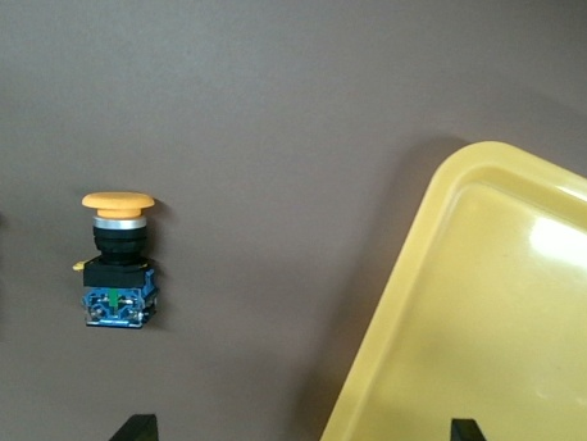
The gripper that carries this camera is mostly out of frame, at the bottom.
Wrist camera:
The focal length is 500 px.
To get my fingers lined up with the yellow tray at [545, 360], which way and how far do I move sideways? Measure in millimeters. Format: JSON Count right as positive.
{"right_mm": 151}
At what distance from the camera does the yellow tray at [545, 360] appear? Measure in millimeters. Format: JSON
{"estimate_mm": 337}
